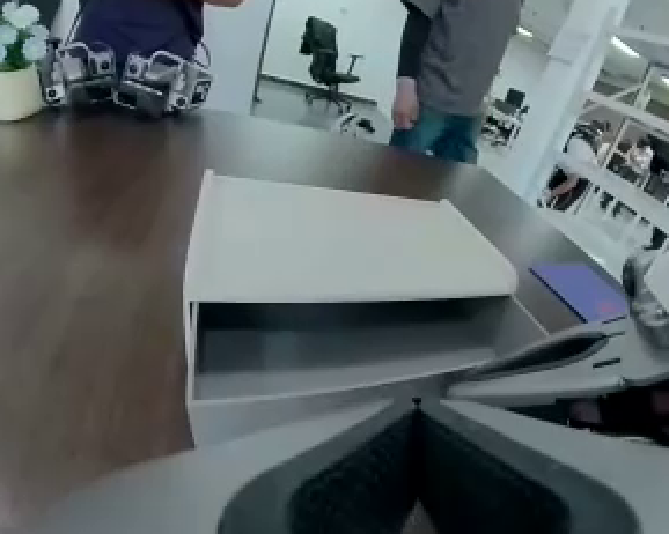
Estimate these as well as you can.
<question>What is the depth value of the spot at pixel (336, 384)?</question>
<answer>24.2 cm</answer>
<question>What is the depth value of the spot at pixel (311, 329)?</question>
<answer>27.8 cm</answer>
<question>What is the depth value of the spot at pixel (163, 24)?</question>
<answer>71.0 cm</answer>
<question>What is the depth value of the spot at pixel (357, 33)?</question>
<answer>433.8 cm</answer>
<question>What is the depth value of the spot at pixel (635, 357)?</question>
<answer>10.3 cm</answer>
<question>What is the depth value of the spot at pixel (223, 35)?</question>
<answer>212.7 cm</answer>
